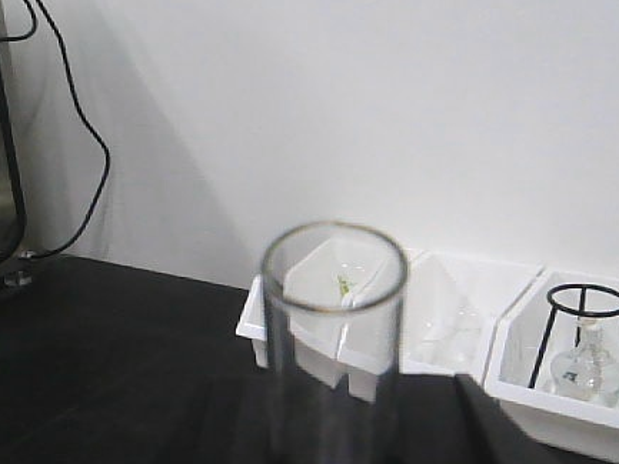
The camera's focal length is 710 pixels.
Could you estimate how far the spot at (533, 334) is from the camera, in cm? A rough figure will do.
Approx. 77 centimetres

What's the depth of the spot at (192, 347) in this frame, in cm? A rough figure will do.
Approx. 96 centimetres

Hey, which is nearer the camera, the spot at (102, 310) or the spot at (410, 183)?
The spot at (410, 183)

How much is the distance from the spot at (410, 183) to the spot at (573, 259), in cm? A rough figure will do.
Approx. 23 centimetres

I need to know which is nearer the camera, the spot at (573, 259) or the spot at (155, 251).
The spot at (573, 259)

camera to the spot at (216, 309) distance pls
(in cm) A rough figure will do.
Approx. 108 centimetres

